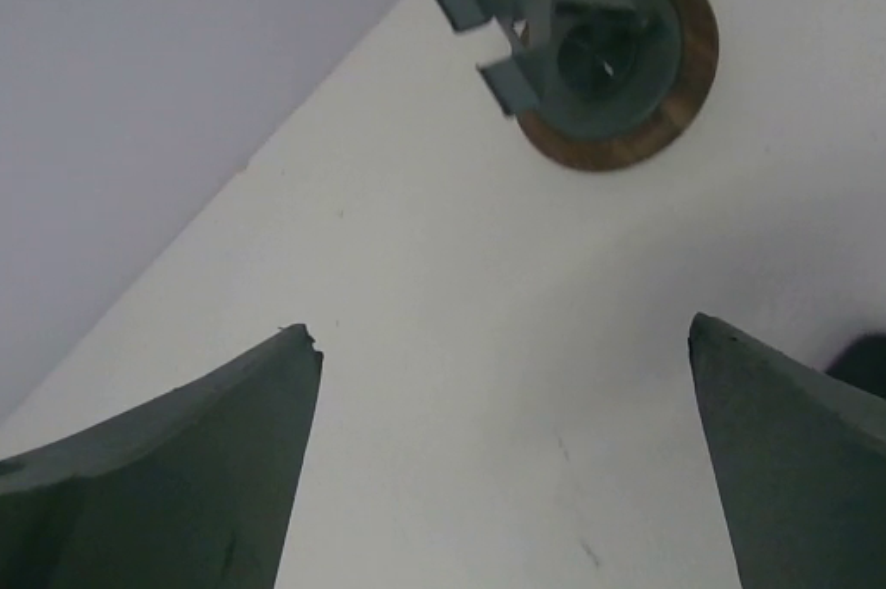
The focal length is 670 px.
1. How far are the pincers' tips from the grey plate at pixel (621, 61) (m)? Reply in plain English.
Distance is 0.170 meters.
